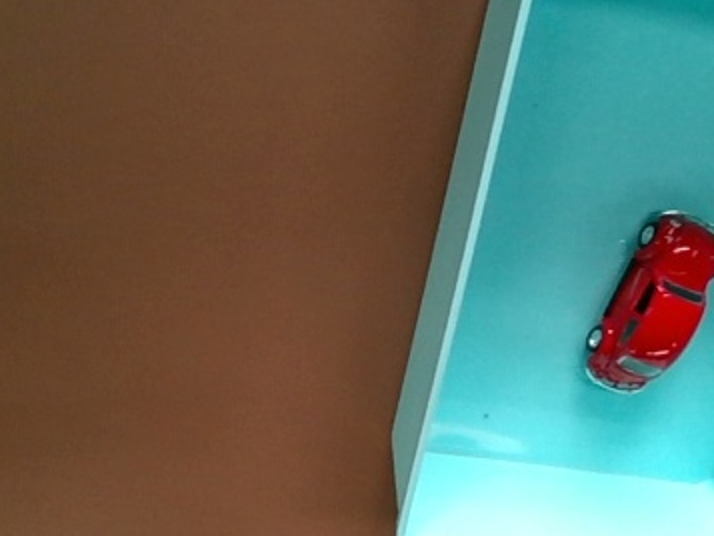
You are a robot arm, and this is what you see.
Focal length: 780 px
From where the picture was taken, the point at [437, 155] is about 0.443 metres away.
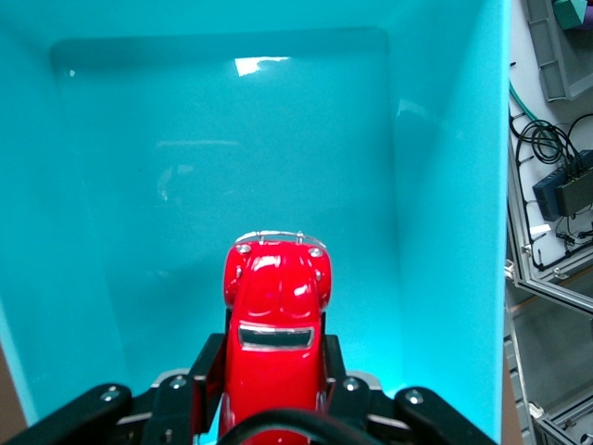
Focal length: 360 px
From where the picture was taken, the point at [73, 308] is about 0.187 metres away.
